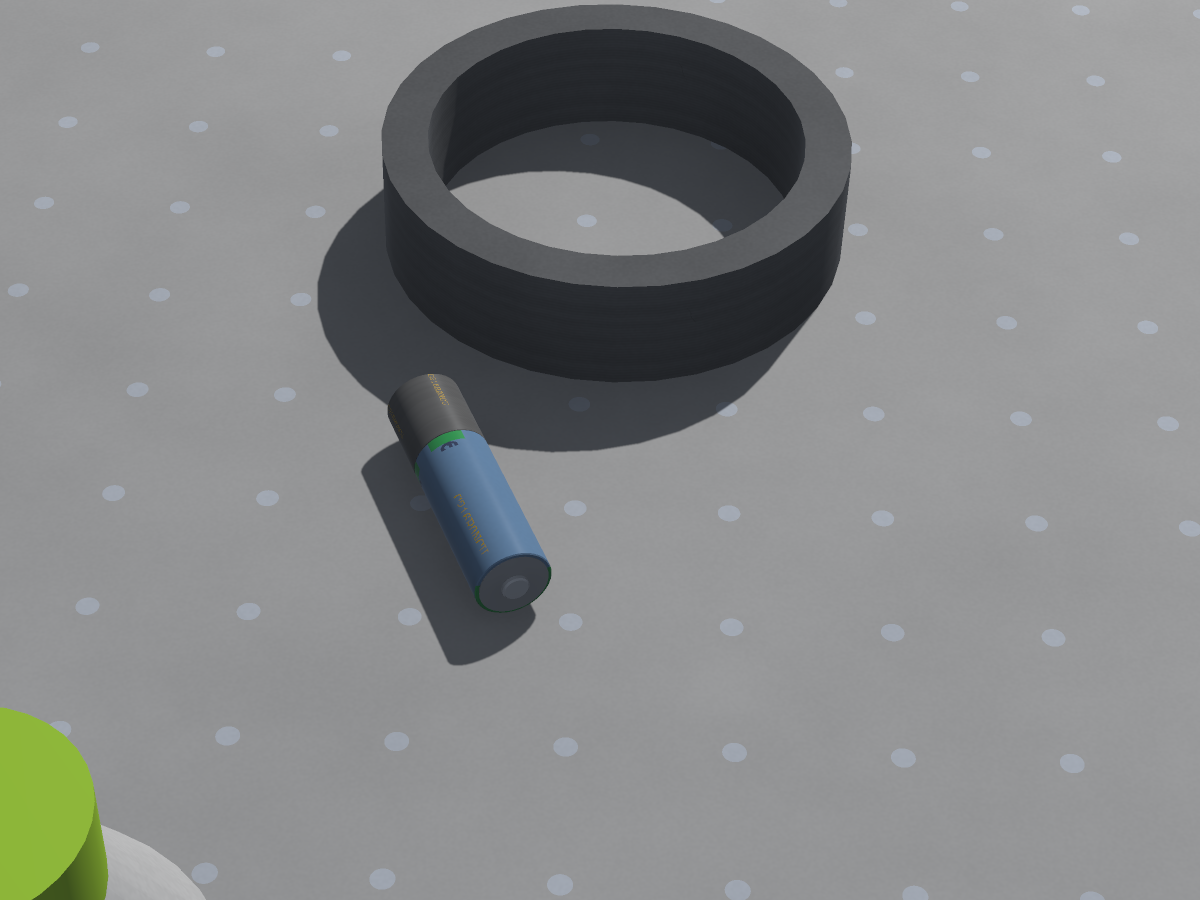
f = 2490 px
**Question:** Can you tell me whether the battery near (x=469, y=494) or the point at (x=737, y=33) is closer to the camera?
**Answer:** the battery near (x=469, y=494)

**Question:** Given 20 cm, is the point at (x=633, y=100) nearer the camera than that? Reply YES or NO.
**Answer:** NO

**Question:** How far away does the point at (x=446, y=30) sit from the point where this was shot, in cm?
**Answer:** roughly 56.9 cm

**Question:** What's the distance to the point at (x=604, y=59) from the camera position, in cm?
**Answer:** roughly 53.4 cm

**Question:** Who is nearer to the camera, the point at (x=1099, y=350) or the point at (x=99, y=872)?
**Answer:** the point at (x=99, y=872)

